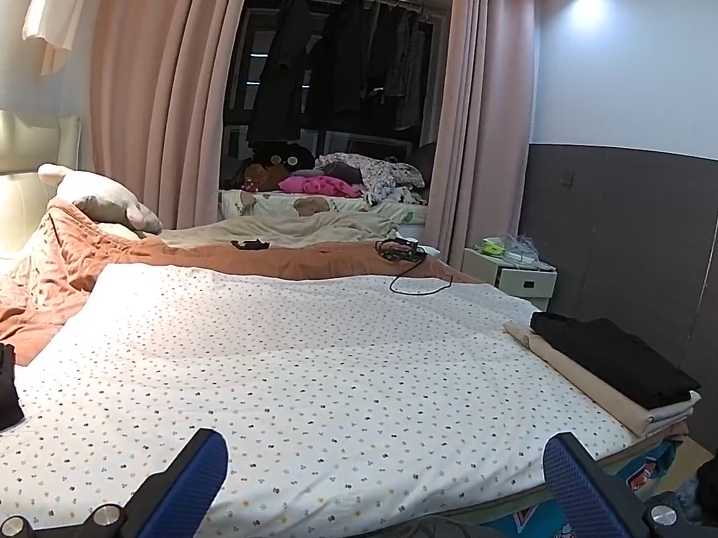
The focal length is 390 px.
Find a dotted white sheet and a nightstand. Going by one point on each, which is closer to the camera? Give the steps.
Dotted white sheet: at (361, 407), depth ≈ 54.0 cm
Nightstand: at (529, 282), depth ≈ 183.7 cm
Compare the depths: 54.0 < 183.7
Closer: dotted white sheet
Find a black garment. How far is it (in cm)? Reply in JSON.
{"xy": [609, 353], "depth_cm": 64.9}
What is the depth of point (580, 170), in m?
1.73
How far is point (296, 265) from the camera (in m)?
1.06
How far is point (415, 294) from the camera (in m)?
1.06
